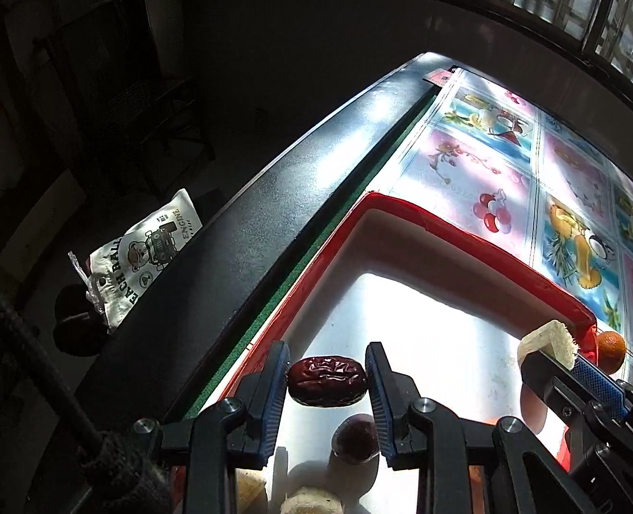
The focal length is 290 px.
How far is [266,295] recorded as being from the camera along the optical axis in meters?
0.181

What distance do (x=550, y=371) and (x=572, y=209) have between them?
0.846ft

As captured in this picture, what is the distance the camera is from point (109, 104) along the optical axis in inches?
39.22

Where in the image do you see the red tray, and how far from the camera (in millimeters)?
(497, 248), 167 millimeters

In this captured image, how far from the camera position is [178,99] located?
1039mm

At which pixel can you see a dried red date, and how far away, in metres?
(327, 380), 0.107 metres

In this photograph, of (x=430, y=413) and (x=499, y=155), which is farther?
(x=499, y=155)

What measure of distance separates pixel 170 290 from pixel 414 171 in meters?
0.221

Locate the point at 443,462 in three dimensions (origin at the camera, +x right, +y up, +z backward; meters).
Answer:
(0.030, -0.049, -0.053)

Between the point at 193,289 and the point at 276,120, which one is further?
the point at 276,120

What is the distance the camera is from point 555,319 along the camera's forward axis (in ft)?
0.529

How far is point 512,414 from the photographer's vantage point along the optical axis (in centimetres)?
13.6

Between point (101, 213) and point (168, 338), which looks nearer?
point (168, 338)

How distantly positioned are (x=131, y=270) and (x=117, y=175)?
119.2 cm

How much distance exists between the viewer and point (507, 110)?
1.071 feet

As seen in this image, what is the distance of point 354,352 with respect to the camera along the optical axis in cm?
16.1

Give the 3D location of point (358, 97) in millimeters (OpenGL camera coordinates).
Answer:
(48, 192, -314)

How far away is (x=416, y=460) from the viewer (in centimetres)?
6.2

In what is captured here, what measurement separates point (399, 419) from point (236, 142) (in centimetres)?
160.3
